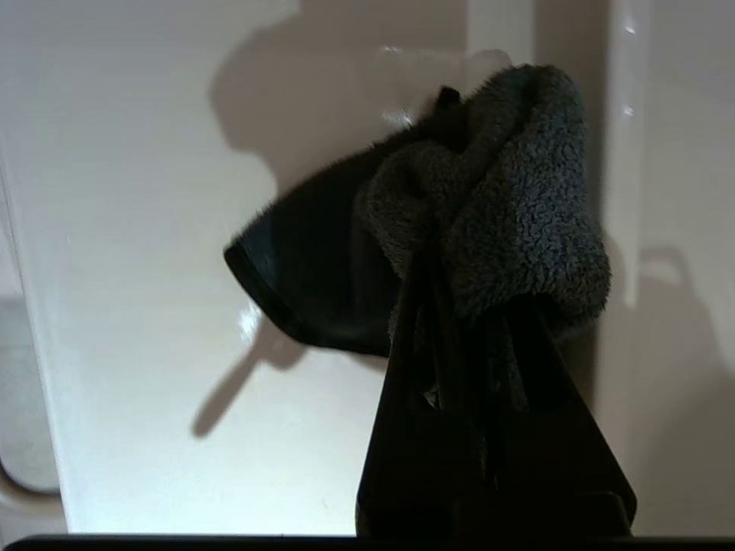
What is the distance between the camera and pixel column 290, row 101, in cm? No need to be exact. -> 22 centimeters
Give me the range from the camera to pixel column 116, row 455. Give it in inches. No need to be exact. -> 9 inches
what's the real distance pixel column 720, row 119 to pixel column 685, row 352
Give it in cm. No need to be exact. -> 14 centimeters
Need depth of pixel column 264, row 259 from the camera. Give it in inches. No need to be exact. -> 9 inches
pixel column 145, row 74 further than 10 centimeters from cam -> yes
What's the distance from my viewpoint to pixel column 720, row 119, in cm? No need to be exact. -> 28 centimeters
